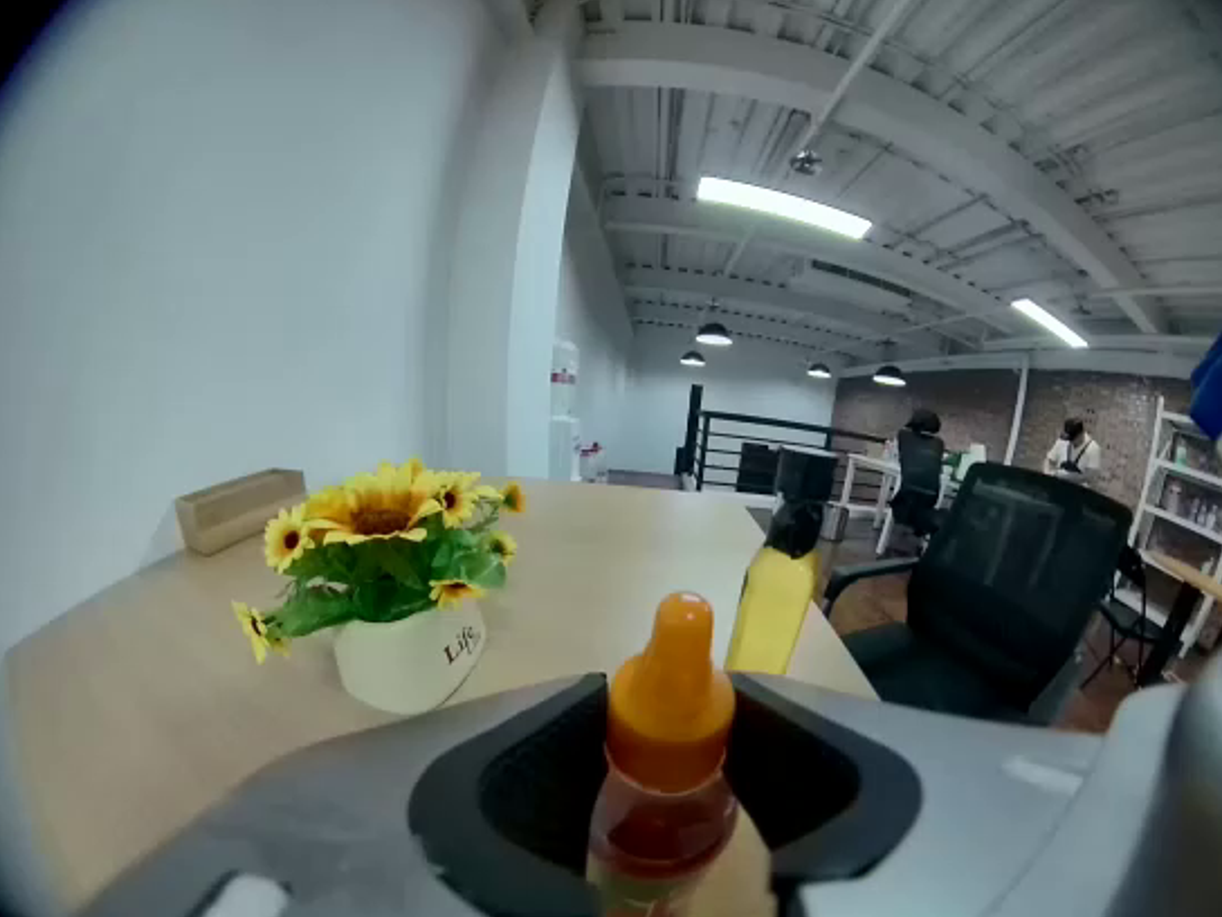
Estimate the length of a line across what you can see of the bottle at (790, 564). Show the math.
Physical size ≈ 3.5 cm
Opposite edges: (755, 555), (814, 570)
Size in the image = √((814 - 755)² + (570 - 555)²) = 61 px
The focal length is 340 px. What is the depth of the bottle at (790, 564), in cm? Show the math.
Depth = focal length · physical size / size in the image = 340 · 3.5 / 61 = 19.5 cm
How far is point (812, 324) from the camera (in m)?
4.757
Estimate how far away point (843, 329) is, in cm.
468.8
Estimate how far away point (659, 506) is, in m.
0.738
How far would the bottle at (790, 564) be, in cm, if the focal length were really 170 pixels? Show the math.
Depth = focal length · physical size / size in the image = 170 · 3.5 / 61 = 9.8 cm
